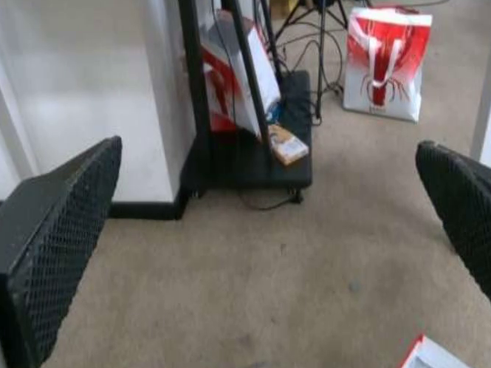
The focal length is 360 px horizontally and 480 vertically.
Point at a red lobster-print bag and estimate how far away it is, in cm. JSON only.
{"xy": [388, 60], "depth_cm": 130.6}
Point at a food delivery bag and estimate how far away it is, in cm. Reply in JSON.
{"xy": [432, 363], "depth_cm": 43.4}
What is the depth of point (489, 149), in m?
0.766
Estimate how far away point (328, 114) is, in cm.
146.8
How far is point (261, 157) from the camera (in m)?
1.164
